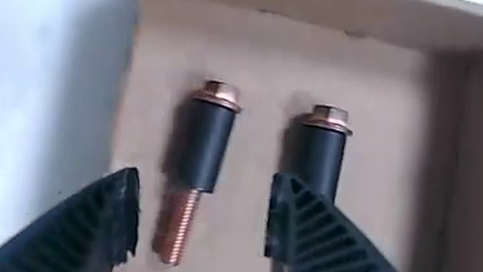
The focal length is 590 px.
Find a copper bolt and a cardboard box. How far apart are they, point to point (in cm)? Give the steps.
Copper bolt: pixel (186, 201), depth ≈ 22.5 cm
Cardboard box: pixel (441, 80), depth ≈ 24.8 cm
Gap in the image plane ≈ 11.8 cm
Depth gap = 24.8 - 22.5 = 2.3 cm
Total distance = sqrt(gap in the image plane^2 + depth gap^2) = sqrt(11.8^2 + 2.3^2) = 12.0 cm
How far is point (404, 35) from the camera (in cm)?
23.6
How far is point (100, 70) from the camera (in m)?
0.23
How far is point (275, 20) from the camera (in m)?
0.24
